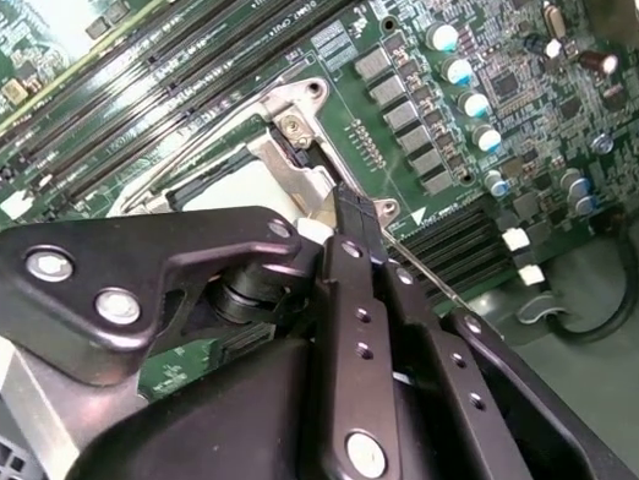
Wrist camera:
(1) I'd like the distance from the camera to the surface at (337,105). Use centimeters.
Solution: 17.3 cm
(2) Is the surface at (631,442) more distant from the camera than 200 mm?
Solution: nope
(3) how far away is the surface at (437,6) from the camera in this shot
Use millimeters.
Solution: 159 mm
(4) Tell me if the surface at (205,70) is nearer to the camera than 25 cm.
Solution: yep
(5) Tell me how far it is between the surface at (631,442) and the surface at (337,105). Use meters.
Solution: 0.145 m
